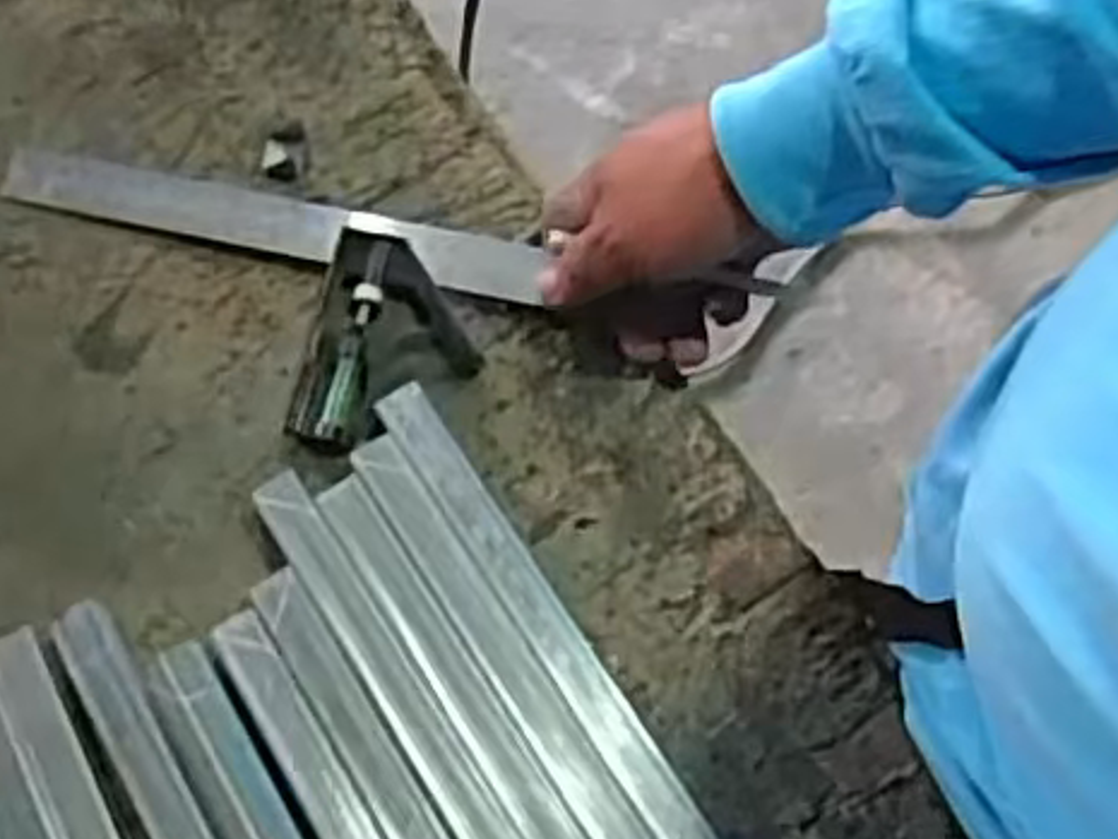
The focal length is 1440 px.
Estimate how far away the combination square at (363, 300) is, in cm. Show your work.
Opposite edges: (4, 186), (761, 325)
Real size ~ 32.6 cm
Apparent size = sqrt((761 - 4)**2 + (325 - 186)**2) = 770 px
Depth = focal length * real size / apparent size = 1440 * 32.6 / 770 = 61.0 cm
